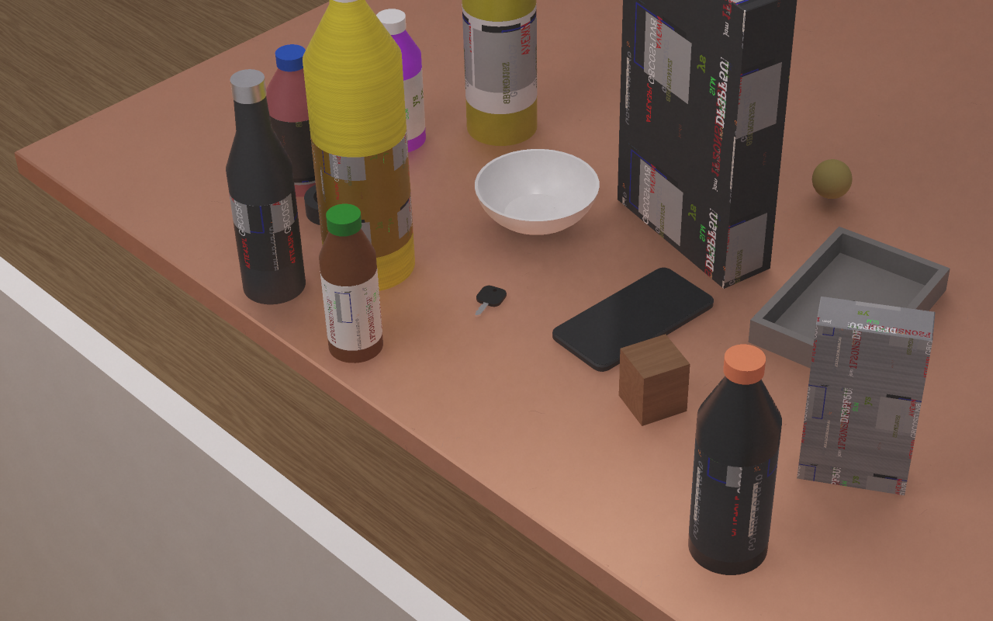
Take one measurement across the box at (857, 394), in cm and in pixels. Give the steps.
Physical size ≈ 8.8 cm
Opposite edges: (808, 387), (920, 403)
Apparent size = sqrt((920 - 808)^2 + (403 - 387)^2) = 113 px
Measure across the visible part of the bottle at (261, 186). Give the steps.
Physical size ≈ 5.8 cm
Opposite edges: (229, 191), (293, 182)
Apparent size = sqrt((293 - 229)^2 + (191 - 182)^2) = 65 px
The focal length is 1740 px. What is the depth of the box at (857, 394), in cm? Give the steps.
Depth = focal length * physical size / apparent size = 1740 * 8.8 / 113 = 135.5 cm
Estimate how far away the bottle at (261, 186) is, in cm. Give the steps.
Depth = focal length * physical size / apparent size = 1740 * 5.8 / 65 = 155.3 cm
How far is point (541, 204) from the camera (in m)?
1.75
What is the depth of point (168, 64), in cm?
352.7
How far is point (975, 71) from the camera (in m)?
1.93
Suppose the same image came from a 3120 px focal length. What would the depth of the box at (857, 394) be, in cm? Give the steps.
Depth = focal length * physical size / apparent size = 3120 * 8.8 / 113 = 243.0 cm
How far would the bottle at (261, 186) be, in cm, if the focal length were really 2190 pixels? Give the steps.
Depth = focal length * physical size / apparent size = 2190 * 5.8 / 65 = 195.4 cm
